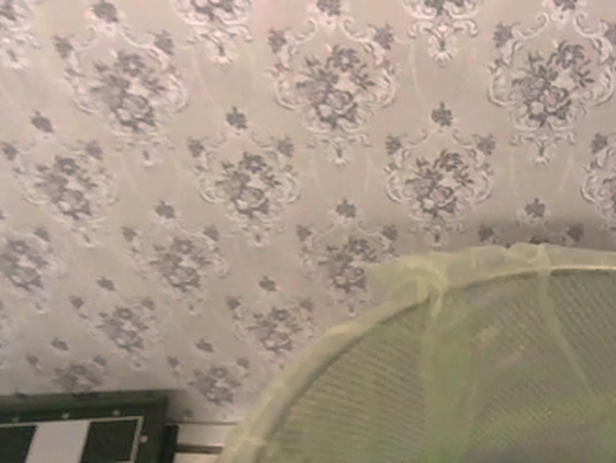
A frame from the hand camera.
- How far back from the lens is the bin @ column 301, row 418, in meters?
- 0.262 m
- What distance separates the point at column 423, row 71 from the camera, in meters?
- 0.394 m
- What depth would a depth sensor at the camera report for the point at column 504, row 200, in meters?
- 0.439 m
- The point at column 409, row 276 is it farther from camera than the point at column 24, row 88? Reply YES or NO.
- NO
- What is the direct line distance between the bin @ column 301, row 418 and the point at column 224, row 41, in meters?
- 0.219 m
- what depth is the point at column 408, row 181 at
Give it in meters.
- 0.440 m
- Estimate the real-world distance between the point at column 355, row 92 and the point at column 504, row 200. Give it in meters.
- 0.114 m
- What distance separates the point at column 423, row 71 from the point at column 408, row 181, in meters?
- 0.072 m
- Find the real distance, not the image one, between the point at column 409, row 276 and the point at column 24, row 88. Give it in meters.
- 0.265 m
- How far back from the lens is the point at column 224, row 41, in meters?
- 0.398 m
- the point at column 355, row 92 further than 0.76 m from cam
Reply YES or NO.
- NO
